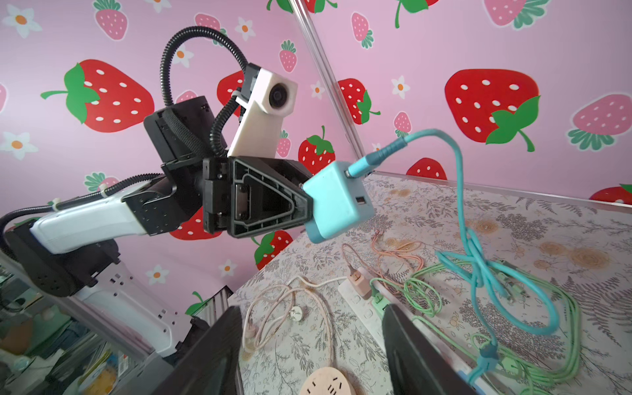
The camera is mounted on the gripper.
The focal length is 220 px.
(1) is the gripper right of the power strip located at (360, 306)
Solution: No
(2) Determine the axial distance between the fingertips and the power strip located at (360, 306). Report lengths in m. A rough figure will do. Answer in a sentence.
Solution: Measured along the approach axis, the fingertips are short of the power strip located at (360, 306) by 0.24m.
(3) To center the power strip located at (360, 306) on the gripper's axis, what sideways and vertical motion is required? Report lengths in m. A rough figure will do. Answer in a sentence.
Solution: In the end effector's frame, pointing the fingers straight at the power strip located at (360, 306) calls for a shift of 0.10m right and 0.31m down.
